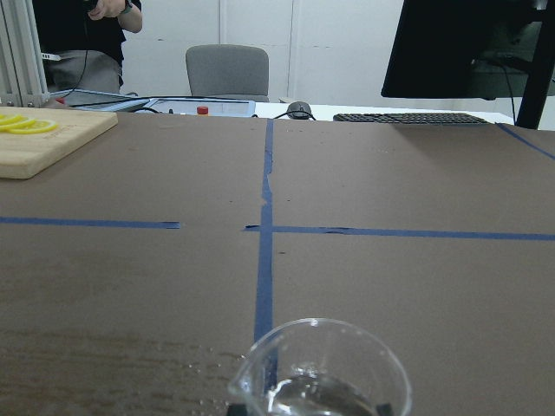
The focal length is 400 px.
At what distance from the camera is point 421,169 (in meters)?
0.493

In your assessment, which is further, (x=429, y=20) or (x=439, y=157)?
(x=429, y=20)

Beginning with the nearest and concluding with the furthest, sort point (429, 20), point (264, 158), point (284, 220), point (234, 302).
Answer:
1. point (234, 302)
2. point (284, 220)
3. point (264, 158)
4. point (429, 20)

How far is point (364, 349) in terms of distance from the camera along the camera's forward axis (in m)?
0.211

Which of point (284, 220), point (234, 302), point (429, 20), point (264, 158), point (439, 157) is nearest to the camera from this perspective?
point (234, 302)

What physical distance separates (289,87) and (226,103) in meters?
1.466

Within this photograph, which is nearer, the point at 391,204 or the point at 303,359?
the point at 303,359

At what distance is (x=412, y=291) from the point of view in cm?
26.5

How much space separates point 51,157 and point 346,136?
1.303 ft

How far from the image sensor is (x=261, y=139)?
0.576 meters

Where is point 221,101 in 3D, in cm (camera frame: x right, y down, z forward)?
(-16.7, -30.7, 117.3)

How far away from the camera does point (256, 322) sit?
0.230m

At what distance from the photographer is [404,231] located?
13.41 inches

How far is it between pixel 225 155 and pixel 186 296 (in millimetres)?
282

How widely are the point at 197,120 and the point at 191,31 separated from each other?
1.964m

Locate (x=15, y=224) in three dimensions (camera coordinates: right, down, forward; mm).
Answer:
(-210, 14, 318)

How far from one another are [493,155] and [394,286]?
1.286ft

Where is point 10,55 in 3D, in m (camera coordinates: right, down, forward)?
(-0.411, -0.232, 0.612)

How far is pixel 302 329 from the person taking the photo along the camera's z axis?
21.9 centimetres

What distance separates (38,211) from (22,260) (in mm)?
80

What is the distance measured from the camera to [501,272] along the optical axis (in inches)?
11.45

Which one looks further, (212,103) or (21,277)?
(212,103)

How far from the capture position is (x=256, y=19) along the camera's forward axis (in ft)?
7.724
